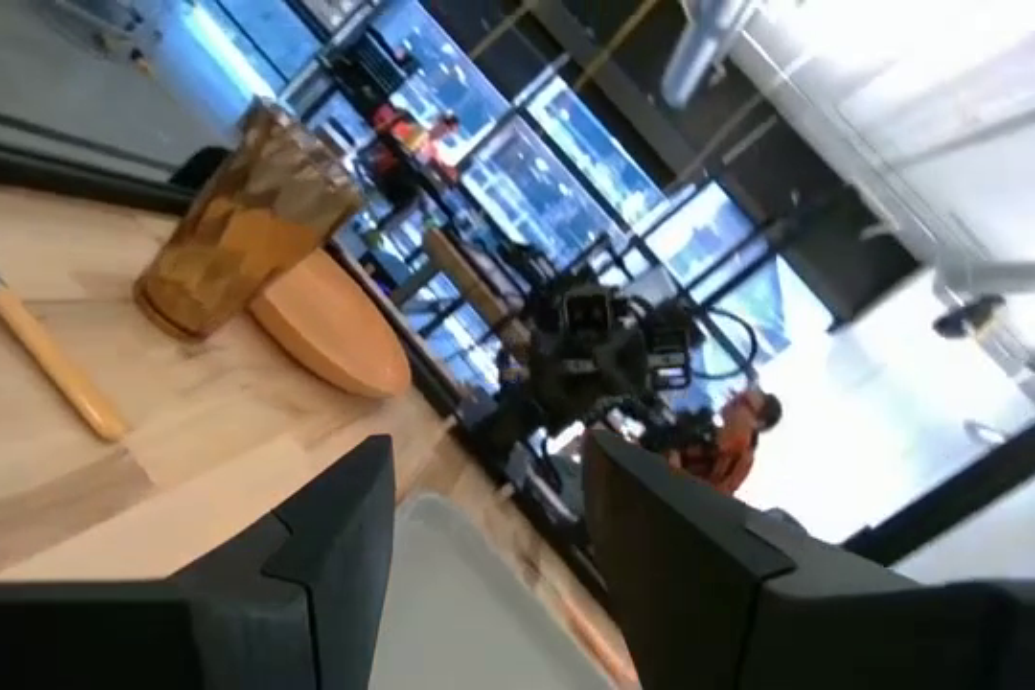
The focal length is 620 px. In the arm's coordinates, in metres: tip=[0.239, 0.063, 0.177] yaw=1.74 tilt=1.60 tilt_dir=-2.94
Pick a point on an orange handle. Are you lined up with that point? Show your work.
Orange handle: at (68, 376)
Where the gripper would land if it went straight down: below the image
Error right in the image ≈ -0.088 m
Error up in the image ≈ 0.196 m
Image right, in the arm's axes = (cos(yaw), sin(yaw)) = (cos(1.74), sin(1.74)) = (-0.168, 0.986)
Image up, in the arm's axes = (-sin(yaw), cos(yaw)) = (-0.986, -0.168)
Move = error right × image right + error up × image up = -0.088 × (-0.168, 0.986) + 0.196 × (-0.986, -0.168) = (-0.178, -0.120) m
Goal = tip + move = (0.239, 0.063) + (-0.178, -0.120) = (0.061, -0.057) m
Length of the move = √((-0.178)² + (-0.120)²) = 0.215 m
Lined up (within 0.02 m)? 0.215 ≥ 0.02, so no
